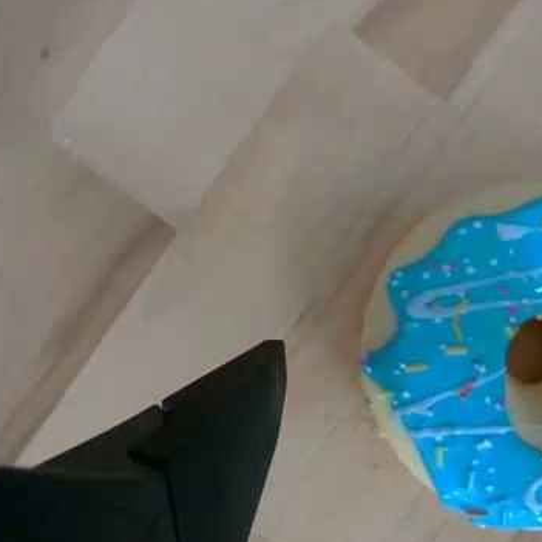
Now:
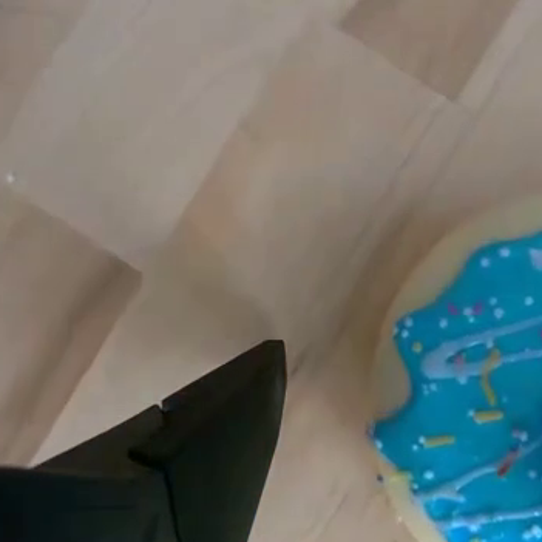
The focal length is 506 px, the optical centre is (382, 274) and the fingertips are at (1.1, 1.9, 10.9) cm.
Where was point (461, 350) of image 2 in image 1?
[438, 297]
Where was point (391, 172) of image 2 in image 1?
[390, 158]
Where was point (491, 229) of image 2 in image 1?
[469, 207]
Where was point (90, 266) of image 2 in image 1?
[132, 220]
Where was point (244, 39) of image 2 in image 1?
[272, 38]
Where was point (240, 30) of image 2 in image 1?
[269, 30]
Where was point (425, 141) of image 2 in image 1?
[419, 134]
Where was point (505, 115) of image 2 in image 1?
[487, 116]
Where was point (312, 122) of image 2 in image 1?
[326, 113]
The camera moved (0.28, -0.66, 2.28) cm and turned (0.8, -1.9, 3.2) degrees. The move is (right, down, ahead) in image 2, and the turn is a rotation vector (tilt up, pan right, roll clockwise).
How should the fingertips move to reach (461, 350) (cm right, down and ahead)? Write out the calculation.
In image 1: (438, 297)
Lens distortion: small
Without the rotation = (438, 297) rotated by (-0.8, 1.9, -3.2) degrees = (456, 301)
Disparity in y = 301 - 350 = -49 px
Pixels from centre = 301 - 274 = 27 px
Depth = (focal length × move down - pixels from centre × move ahead) / disparity = (506 × (-0.66) - 27 × 2.28) / (-49) = (-333.96 - 61.56) / (-49) = -395.52 / (-49) = 8.1 cm
Right of the camera = (x - centre x) × depth / focal length = (461 - 382) × 8.1 / 506 = 1.3 cm
Down from the camera = (y - centre y) × depth / focal length = (350 - 274) × 8.1 / 506 = 1.2 cm
Offset = (right, down, depth) - fingertips = (1.3, 1.2, 8.1) - (1.1, 1.9, 10.9) = (0.2, -0.7, -2.8) cm
Is that point where the fingertips would close? maybe
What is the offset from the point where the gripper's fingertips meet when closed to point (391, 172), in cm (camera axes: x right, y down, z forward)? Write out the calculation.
In image 1: (390, 158)
Lens distortion: small
Without the rotation = (390, 158) rotated by (-0.8, 1.9, -3.2) degrees = (400, 165)
Disparity in x = 400 - 391 = 9 px, too small to triangulate
Estimated depth ≈ 11.1 cm
Right of the camera = (x - centre x) × depth / focal length = (391 - 382) × 11.1 / 506 = 0.2 cm
Down from the camera = (y - centre y) × depth / focal length = (172 - 274) × 11.1 / 506 = -2.2 cm
Offset = (right, down, depth) - fingertips = (0.2, -2.2, 11.1) - (1.1, 1.9, 10.9) = (-0.9, -4.1, 0.2) cm
Is that point where the fingertips would close? no
